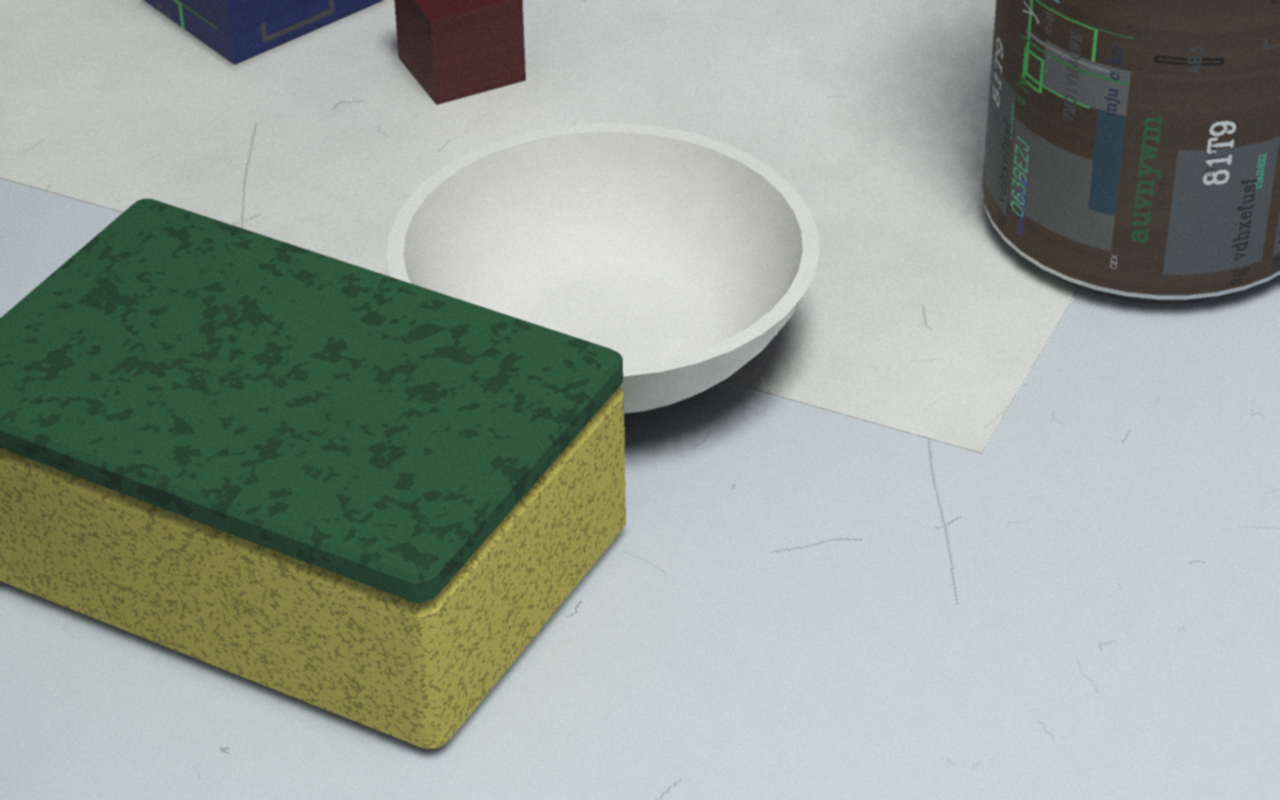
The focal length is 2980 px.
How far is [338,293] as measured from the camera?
506 mm

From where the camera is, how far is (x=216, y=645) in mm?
484

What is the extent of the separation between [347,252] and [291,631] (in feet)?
0.415

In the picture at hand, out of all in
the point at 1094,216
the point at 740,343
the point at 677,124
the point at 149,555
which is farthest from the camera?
the point at 677,124

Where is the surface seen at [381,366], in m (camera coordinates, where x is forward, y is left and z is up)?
(0.490, 0.043, 0.006)

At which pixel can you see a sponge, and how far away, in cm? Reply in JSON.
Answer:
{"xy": [302, 466], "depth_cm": 47.0}

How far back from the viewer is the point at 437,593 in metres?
0.454

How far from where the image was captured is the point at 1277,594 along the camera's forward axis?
50.2 cm

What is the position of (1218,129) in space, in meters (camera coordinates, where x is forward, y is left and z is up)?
(0.535, -0.104, 0.049)

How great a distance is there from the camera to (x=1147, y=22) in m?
0.523

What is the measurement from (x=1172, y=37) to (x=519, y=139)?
0.125 metres

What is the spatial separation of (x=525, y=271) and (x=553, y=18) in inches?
3.94

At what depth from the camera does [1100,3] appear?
0.525 metres

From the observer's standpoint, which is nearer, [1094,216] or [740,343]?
[740,343]

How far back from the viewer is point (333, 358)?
0.492 meters

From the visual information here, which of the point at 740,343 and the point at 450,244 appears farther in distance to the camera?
the point at 450,244

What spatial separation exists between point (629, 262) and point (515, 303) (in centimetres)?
2.5

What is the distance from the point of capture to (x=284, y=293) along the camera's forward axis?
506 millimetres
